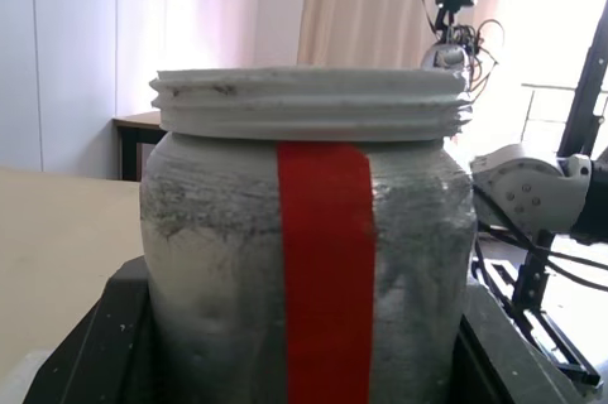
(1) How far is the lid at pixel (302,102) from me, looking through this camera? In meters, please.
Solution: 0.057
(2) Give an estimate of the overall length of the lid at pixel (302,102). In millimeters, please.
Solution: 40
